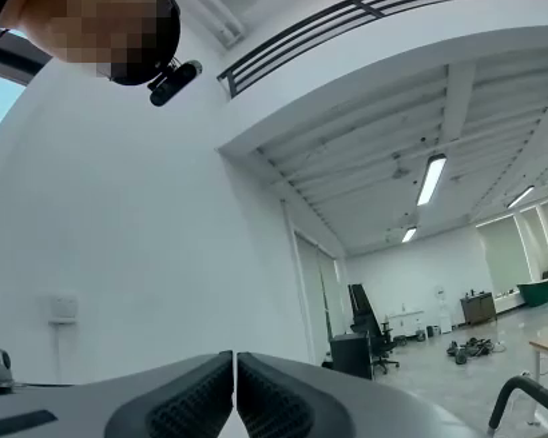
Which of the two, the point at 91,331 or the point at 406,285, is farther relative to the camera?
the point at 406,285

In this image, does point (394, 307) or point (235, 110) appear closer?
point (235, 110)

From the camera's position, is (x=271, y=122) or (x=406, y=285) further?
(x=406, y=285)

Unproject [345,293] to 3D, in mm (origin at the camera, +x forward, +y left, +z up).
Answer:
(5170, -1978, -1936)

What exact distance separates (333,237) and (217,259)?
13.102ft

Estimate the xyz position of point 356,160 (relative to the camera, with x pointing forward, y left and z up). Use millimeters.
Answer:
(2361, -968, 691)

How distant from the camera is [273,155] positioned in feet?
6.827

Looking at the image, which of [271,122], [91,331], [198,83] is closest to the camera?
[91,331]

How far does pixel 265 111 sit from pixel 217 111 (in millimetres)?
622

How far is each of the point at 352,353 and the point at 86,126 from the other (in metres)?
2.743

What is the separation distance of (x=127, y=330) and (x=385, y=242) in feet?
19.634

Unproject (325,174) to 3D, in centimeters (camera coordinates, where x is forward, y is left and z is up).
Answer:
(252.7, -63.7, 55.6)

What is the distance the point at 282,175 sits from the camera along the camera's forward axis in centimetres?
232.9

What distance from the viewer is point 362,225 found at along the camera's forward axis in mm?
4288

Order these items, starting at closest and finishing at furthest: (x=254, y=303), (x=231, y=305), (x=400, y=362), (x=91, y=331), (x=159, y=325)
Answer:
(x=91, y=331) → (x=159, y=325) → (x=231, y=305) → (x=254, y=303) → (x=400, y=362)

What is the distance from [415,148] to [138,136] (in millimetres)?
2759

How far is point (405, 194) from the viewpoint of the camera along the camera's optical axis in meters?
3.266

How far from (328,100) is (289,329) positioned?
1.768m

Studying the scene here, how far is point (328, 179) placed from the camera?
8.665 ft

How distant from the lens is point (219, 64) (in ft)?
7.813

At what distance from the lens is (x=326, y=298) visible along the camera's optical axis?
382.1 centimetres

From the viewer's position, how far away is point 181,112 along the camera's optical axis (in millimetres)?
1234

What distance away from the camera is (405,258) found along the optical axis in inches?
207.48
